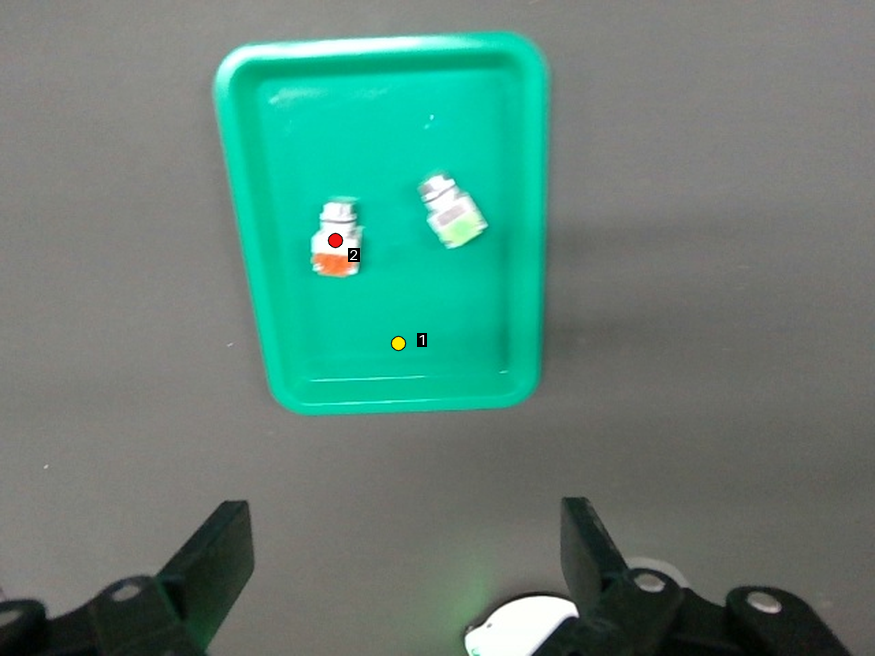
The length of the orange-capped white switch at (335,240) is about 7 cm.
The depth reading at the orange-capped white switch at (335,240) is 47 cm.
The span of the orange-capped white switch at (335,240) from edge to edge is 4 cm.
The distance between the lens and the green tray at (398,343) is 53 cm.
